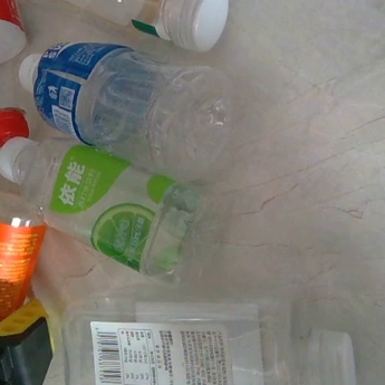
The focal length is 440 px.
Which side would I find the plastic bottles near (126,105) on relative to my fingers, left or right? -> left
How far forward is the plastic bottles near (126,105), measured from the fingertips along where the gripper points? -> about 16 cm
